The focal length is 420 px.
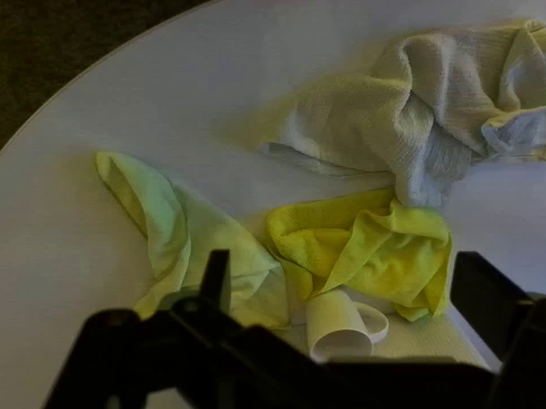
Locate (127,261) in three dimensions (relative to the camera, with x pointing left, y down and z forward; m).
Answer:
(0.201, 0.079, 0.573)

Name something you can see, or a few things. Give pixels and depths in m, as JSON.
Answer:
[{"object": "white-brown towel", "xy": [409, 108], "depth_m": 0.470}, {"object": "light yellow towel", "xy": [209, 238], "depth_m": 0.542}]

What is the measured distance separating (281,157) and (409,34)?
0.195m

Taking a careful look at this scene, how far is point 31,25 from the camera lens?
110.0 cm

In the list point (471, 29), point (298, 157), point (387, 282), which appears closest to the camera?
point (471, 29)

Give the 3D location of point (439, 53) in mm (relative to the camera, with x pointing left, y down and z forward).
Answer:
(-168, -153, 425)

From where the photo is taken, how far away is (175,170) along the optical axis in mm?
515

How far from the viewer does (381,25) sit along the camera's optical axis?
1.475ft

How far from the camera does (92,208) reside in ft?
1.744

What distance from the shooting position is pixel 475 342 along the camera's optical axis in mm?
656

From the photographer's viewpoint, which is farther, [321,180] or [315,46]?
[321,180]

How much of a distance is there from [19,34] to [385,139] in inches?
42.97

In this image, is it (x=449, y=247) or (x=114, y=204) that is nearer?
(x=114, y=204)

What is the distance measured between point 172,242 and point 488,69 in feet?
1.358

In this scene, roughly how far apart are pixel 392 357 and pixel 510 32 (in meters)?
0.423

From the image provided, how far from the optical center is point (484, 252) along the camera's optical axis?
1.993 ft

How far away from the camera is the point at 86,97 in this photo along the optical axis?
466mm

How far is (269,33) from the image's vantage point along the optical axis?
44.7 cm
